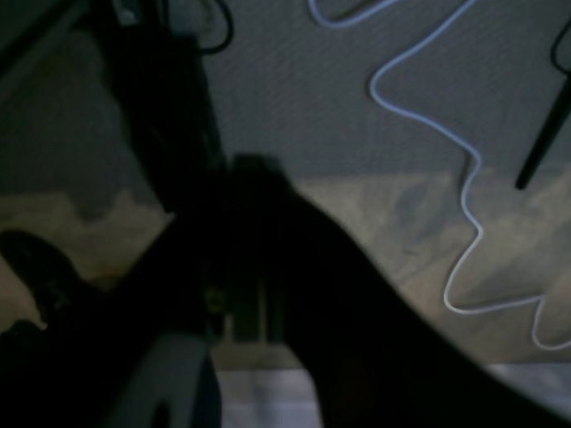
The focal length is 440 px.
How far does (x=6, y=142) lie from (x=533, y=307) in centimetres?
110.1

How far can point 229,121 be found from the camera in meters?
0.642

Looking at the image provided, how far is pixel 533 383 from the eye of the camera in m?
1.206

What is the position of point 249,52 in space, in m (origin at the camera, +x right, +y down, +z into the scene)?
(-0.048, -0.209, 0.579)

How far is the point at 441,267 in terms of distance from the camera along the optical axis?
0.914m

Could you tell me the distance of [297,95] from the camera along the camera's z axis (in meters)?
0.628

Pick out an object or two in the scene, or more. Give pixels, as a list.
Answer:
- looping white cord (478, 161)

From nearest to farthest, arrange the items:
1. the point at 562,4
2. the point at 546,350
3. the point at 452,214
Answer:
the point at 562,4
the point at 452,214
the point at 546,350

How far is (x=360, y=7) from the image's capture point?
557 mm

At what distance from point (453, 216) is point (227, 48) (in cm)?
49.8

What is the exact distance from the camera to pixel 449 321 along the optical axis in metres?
1.050

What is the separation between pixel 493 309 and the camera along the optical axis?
103.2 centimetres

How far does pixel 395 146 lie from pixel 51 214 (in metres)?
0.578

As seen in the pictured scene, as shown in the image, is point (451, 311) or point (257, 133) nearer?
point (257, 133)

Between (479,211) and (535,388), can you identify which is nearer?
(479,211)

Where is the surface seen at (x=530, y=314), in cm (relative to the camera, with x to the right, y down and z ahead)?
(56.5, 23.3, 106.0)

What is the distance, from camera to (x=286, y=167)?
2.322 feet

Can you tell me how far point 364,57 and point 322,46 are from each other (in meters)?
0.059
